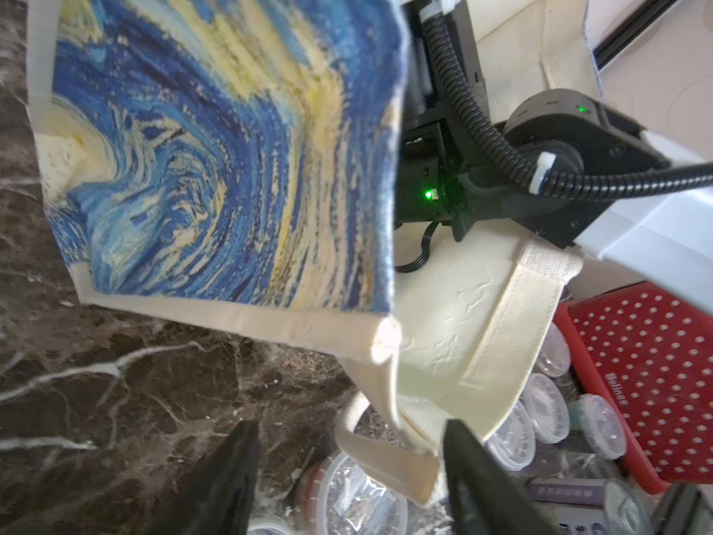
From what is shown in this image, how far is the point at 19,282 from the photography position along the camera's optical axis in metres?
0.207

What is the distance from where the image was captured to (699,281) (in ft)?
0.532

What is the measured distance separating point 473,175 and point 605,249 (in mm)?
83

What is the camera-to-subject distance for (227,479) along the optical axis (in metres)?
0.075

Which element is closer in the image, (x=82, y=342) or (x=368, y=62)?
(x=368, y=62)

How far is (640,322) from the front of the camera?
44.9 cm

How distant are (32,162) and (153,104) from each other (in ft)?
0.706

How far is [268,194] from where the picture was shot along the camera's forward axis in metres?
0.106

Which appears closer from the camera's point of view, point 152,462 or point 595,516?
point 152,462

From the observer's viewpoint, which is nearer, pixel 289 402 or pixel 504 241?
pixel 504 241

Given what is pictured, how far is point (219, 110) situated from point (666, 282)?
238 mm

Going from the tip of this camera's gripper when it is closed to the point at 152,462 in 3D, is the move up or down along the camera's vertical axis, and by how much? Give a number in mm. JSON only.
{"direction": "down", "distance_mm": 75}

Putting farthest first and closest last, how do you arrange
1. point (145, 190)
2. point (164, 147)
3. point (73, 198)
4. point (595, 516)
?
point (595, 516), point (73, 198), point (145, 190), point (164, 147)

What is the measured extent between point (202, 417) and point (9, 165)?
248mm

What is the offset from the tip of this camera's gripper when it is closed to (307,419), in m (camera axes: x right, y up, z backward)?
(-0.042, -0.077, -0.172)

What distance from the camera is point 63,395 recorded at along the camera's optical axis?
0.636 ft

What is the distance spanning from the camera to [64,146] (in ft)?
0.606

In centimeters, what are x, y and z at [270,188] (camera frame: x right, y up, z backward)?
(-3.1, 2.6, -10.5)

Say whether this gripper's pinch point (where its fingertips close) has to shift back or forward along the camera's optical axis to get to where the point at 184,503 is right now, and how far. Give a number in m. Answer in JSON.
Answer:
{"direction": "back", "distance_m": 0.033}

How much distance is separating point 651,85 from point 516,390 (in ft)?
2.513

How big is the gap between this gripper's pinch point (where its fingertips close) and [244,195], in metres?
0.089

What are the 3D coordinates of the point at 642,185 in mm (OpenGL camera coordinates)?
(129, 35, -139)

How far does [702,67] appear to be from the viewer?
553 mm

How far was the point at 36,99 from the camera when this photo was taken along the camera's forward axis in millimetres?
166

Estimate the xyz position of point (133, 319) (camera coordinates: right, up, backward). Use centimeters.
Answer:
(-17.8, -3.9, -23.3)

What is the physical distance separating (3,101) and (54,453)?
28.3 centimetres

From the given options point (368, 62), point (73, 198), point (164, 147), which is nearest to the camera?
point (368, 62)
